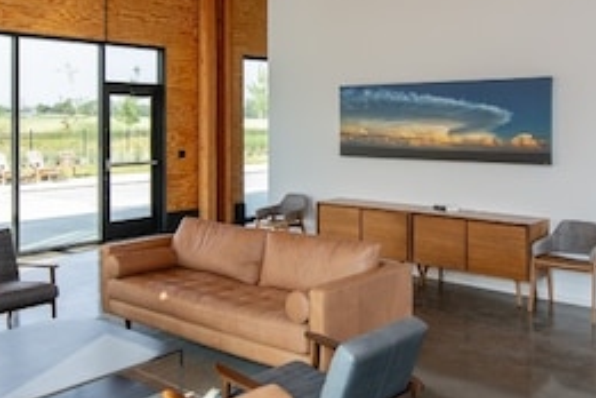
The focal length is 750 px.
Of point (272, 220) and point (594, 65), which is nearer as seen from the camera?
point (594, 65)

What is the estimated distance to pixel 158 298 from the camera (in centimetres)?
563

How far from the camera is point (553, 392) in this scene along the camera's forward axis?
16.0ft

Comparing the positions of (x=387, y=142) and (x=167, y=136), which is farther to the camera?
(x=167, y=136)

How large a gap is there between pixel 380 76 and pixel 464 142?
4.25 feet

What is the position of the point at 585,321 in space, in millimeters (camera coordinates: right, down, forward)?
(2380, 990, 6317)

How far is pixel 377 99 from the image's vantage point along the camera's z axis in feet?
26.4

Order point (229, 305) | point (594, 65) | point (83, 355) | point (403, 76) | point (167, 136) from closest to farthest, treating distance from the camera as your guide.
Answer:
1. point (83, 355)
2. point (229, 305)
3. point (594, 65)
4. point (403, 76)
5. point (167, 136)

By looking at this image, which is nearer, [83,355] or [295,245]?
[83,355]

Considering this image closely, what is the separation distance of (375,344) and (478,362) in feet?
7.64

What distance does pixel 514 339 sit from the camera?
19.2 feet

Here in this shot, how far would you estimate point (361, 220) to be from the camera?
773cm

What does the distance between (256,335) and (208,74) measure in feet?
20.0

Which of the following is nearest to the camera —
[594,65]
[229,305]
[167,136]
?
[229,305]

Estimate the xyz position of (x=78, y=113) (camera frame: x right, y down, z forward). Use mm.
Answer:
(-2790, -1106, 9416)

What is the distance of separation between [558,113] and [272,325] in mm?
3550

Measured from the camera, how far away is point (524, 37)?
695cm

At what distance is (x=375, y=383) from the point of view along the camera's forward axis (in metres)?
3.39

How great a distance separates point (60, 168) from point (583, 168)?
607 centimetres

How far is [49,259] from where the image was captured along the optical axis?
28.5ft

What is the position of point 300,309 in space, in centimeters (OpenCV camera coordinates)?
(1, 68, 476)

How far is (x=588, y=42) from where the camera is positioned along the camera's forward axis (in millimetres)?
6573

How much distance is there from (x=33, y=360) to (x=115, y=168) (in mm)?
5707
